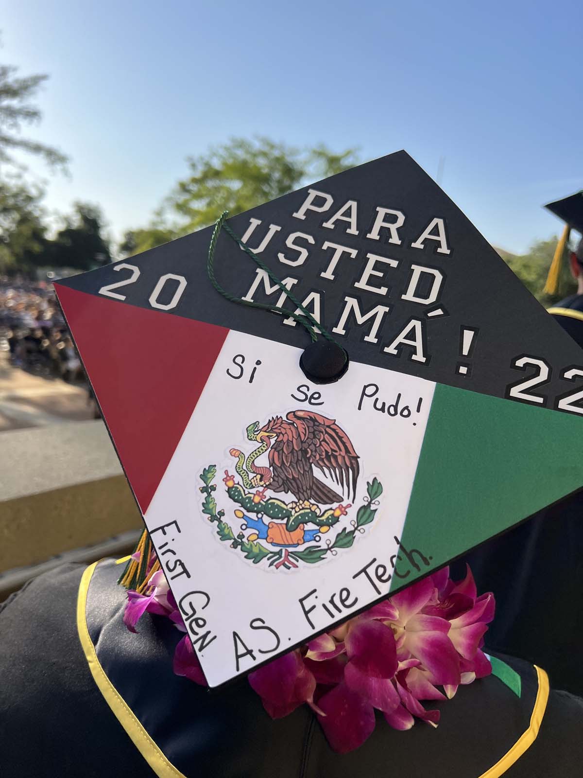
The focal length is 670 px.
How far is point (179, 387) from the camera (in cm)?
46.7
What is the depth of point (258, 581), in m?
0.40
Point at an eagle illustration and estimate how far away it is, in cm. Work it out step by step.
Location: (307, 455)
Opposite edges: (256, 422), (355, 490)
Apparent span = sqrt((355 - 256)^2 + (490 - 422)^2) = 120 px
Real span: about 7.7 cm
Depth = focal length * real span / apparent span = 670 * 7.7 / 120 = 43.0 cm
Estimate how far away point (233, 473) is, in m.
0.43
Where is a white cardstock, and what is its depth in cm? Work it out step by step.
Location: (260, 552)
Opposite edges: (207, 679), (350, 365)
Apparent span = sqrt((350 - 207)^2 + (679 - 365)^2) = 345 px
Real span: about 21.5 cm
Depth = focal length * real span / apparent span = 670 * 21.5 / 345 = 41.8 cm
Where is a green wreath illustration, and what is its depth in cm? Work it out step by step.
Location: (283, 523)
Opposite edges: (203, 513), (363, 533)
Apparent span = sqrt((363 - 203)^2 + (533 - 513)^2) = 161 px
Real span: about 9.9 cm
Depth = focal length * real span / apparent span = 670 * 9.9 / 161 = 41.2 cm
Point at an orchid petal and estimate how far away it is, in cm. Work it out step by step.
Location: (283, 684)
Opposite edges: (261, 698), (309, 670)
Apparent span = sqrt((309 - 261)^2 + (698 - 670)^2) = 56 px
Real span: about 3.2 cm
Depth = focal length * real span / apparent span = 670 * 3.2 / 56 = 38.3 cm
